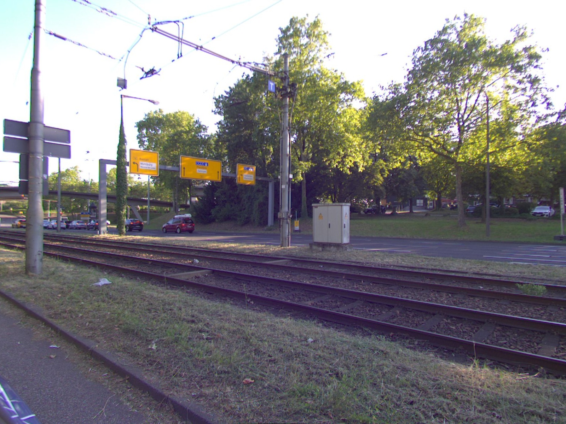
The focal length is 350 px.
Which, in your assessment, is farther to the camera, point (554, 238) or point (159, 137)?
point (159, 137)

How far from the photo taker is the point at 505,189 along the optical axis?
110 feet

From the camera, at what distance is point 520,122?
81.5 ft

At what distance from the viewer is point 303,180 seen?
3994 centimetres

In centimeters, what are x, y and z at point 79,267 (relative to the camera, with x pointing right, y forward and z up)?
(-601, 1036, -159)

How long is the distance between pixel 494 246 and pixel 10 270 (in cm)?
2196

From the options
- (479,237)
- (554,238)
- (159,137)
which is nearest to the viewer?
(554,238)

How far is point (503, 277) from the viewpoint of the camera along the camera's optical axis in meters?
8.55

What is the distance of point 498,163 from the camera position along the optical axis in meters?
29.8

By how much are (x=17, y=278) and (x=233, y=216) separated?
128 feet

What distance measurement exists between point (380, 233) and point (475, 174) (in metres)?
12.7

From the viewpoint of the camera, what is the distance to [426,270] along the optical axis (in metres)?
9.75

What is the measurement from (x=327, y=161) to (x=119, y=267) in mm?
34508

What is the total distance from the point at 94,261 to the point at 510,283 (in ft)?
42.4

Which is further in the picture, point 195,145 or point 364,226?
point 195,145

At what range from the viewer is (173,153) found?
54.7 metres

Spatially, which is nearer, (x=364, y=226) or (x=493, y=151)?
(x=493, y=151)

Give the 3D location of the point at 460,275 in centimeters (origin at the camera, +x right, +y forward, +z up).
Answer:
(450, 904, -158)

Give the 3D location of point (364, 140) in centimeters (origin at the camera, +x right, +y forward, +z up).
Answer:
(744, 3253, 640)

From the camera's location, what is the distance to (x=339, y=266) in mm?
10761

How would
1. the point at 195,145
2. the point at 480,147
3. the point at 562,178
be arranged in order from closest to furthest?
1. the point at 480,147
2. the point at 195,145
3. the point at 562,178

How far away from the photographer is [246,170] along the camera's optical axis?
3726cm

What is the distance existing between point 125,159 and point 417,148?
2678cm
